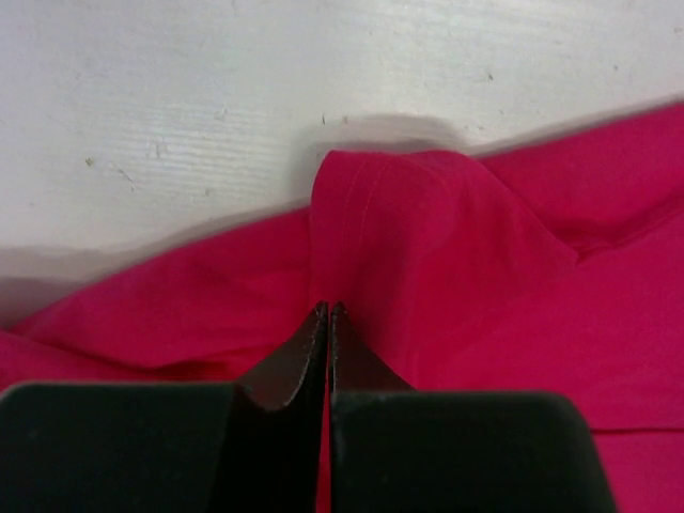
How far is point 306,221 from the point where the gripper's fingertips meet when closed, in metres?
0.043

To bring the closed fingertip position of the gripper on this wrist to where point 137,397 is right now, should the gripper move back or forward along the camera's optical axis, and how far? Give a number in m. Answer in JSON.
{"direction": "back", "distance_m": 0.115}

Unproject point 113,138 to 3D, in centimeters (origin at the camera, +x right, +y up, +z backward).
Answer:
(-8.2, 4.3, -14.5)

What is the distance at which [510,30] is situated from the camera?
0.135m

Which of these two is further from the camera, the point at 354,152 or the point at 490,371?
the point at 490,371

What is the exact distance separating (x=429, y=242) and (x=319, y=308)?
4.4 cm

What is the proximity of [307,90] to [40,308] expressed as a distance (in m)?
0.150

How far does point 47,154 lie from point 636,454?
352 millimetres

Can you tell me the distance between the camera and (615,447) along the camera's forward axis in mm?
257

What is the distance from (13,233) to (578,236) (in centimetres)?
22.5

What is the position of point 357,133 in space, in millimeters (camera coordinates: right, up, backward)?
(3, 46, -150)

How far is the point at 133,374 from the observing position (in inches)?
6.42

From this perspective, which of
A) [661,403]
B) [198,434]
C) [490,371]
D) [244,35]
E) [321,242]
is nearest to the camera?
[198,434]

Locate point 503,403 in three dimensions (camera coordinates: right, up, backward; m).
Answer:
(0.013, -0.012, -0.033)

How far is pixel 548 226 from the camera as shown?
0.546 feet

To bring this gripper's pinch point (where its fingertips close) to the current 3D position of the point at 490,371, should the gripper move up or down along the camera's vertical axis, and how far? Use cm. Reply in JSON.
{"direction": "down", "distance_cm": 3.4}

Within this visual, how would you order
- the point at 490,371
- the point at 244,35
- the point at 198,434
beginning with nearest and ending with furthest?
the point at 198,434 → the point at 244,35 → the point at 490,371

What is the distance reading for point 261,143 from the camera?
5.88 inches

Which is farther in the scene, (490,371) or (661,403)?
(661,403)

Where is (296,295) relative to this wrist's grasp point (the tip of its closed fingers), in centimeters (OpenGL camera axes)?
(-1.4, 1.0, -2.5)

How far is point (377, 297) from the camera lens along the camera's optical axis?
6.06 inches

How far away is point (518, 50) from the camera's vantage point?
138 mm

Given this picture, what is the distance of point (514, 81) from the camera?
0.471 ft

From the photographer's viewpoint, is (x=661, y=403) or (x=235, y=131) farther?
(x=661, y=403)

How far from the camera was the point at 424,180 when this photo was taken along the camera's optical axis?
0.138m

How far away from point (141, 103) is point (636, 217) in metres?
0.195

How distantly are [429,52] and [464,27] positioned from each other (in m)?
0.013
